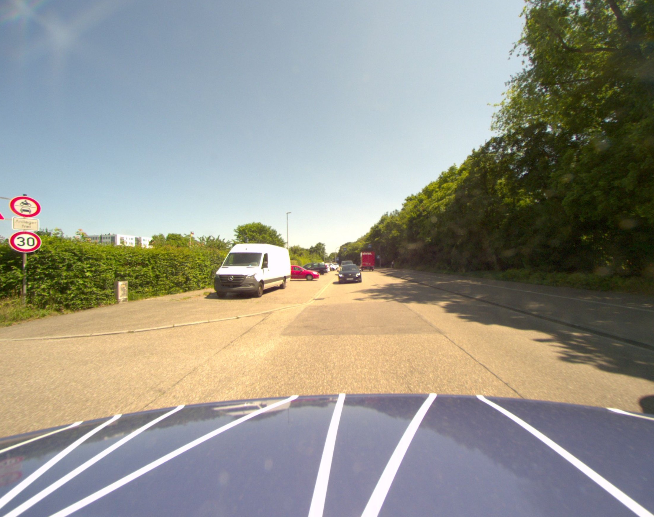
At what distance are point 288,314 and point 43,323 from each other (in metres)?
6.63

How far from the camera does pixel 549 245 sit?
1298cm

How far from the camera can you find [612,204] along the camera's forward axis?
9.42 meters

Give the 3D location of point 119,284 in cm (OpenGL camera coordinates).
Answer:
(-767, -98, -1050)

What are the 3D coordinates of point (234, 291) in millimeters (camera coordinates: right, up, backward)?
(-3893, -1421, -11647)

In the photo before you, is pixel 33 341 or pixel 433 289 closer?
pixel 33 341

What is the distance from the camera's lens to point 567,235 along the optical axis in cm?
1407

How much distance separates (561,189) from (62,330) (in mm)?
17738

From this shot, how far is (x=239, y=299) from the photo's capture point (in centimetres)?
1238

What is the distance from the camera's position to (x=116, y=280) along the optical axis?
34.0ft

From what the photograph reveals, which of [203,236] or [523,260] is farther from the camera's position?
[203,236]

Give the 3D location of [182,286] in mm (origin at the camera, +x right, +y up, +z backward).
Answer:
(-7346, -1469, -14297)

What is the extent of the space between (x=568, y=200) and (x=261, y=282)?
41.8 ft

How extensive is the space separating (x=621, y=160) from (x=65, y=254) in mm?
18003

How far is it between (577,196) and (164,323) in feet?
46.4

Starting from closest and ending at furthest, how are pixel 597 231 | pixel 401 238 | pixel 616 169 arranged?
pixel 616 169
pixel 597 231
pixel 401 238

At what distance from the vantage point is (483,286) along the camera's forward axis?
1104 centimetres

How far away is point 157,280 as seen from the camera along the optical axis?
12.6 metres

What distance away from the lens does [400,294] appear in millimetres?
9375

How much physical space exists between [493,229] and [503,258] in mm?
3180

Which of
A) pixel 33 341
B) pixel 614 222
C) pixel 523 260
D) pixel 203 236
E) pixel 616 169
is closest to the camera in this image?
pixel 33 341

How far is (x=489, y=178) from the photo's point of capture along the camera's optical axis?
20792 millimetres

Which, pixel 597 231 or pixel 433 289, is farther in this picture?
pixel 597 231
